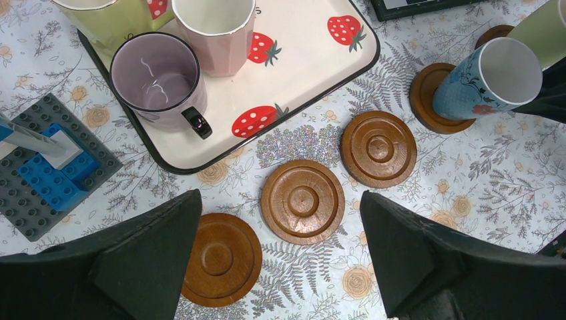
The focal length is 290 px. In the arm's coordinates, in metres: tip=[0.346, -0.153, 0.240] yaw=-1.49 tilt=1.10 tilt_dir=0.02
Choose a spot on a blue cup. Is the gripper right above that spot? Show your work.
Blue cup: at (494, 77)
Spot straight below the gripper: (259, 216)
Offset right in the picture: about 0.288 m
Offset up in the picture: about 0.171 m
Picture right, in the arm's axes = (cos(yaw), sin(yaw)) = (cos(-1.49), sin(-1.49)) = (0.081, -0.997)
Picture up, in the arm's axes = (-sin(yaw), cos(yaw)) = (0.997, 0.081)
Move = offset right * picture right + offset up * picture up = 0.288 * (0.081, -0.997) + 0.171 * (0.997, 0.081) = (0.194, -0.273) m
Goal = tip + move = (0.346, -0.153) + (0.194, -0.273) = (0.540, -0.426) m
Length of the move = sqrt(0.194^2 + (-0.273)^2) = 0.335 m
Lined up (within 0.02 m)? 0.335 >= 0.02, so no
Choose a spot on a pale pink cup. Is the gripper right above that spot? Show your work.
Pale pink cup: at (215, 21)
Spot straight below the gripper: (259, 216)
Offset right in the picture: about -0.062 m
Offset up in the picture: about 0.229 m
Picture right, in the arm's axes = (cos(yaw), sin(yaw)) = (cos(-1.49), sin(-1.49)) = (0.081, -0.997)
Picture up, in the arm's axes = (-sin(yaw), cos(yaw)) = (0.997, 0.081)
Move = offset right * picture right + offset up * picture up = -0.062 * (0.081, -0.997) + 0.229 * (0.997, 0.081) = (0.223, 0.080) m
Goal = tip + move = (0.346, -0.153) + (0.223, 0.080) = (0.569, -0.073) m
Length of the move = sqrt(0.223^2 + 0.080^2) = 0.237 m
Lined up (within 0.02 m)? 0.237 >= 0.02, so no
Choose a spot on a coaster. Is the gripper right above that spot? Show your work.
Coaster: at (303, 203)
Spot straight below the gripper: (259, 216)
Offset right in the picture: about 0.057 m
Offset up in the picture: about 0.017 m
Picture right, in the arm's axes = (cos(yaw), sin(yaw)) = (cos(-1.49), sin(-1.49)) = (0.081, -0.997)
Picture up, in the arm's axes = (-sin(yaw), cos(yaw)) = (0.997, 0.081)
Move = offset right * picture right + offset up * picture up = 0.057 * (0.081, -0.997) + 0.017 * (0.997, 0.081) = (0.022, -0.055) m
Goal = tip + move = (0.346, -0.153) + (0.022, -0.055) = (0.368, -0.208) m
Length of the move = sqrt(0.022^2 + (-0.055)^2) = 0.059 m
Lined up (within 0.02 m)? 0.059 >= 0.02, so no
